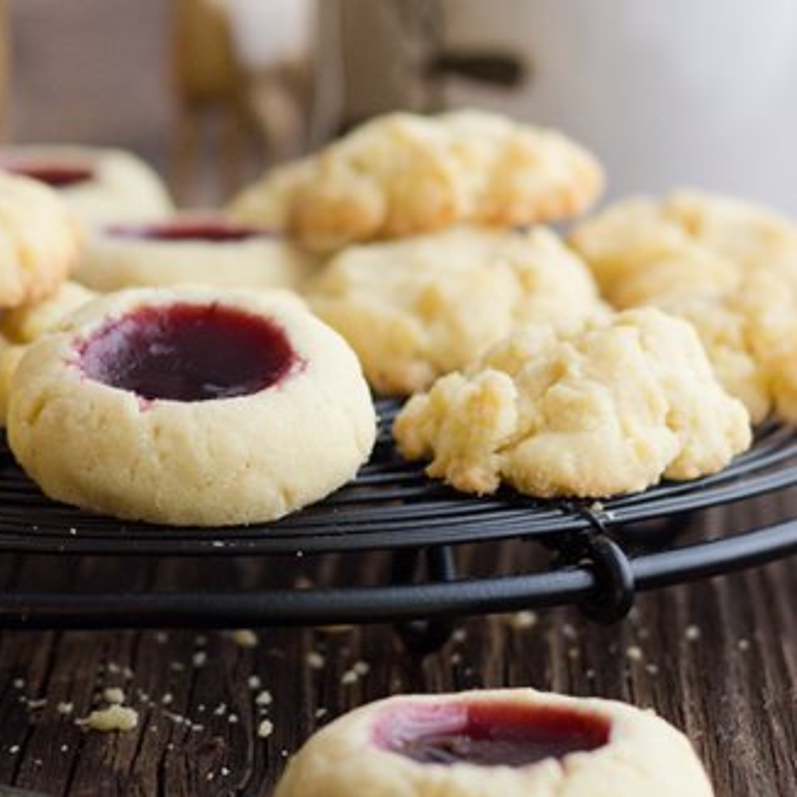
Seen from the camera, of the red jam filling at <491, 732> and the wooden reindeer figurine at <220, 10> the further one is the wooden reindeer figurine.
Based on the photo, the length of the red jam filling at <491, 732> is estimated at 30 millimeters.
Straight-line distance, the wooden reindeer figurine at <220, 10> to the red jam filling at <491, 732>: 317 millimeters.
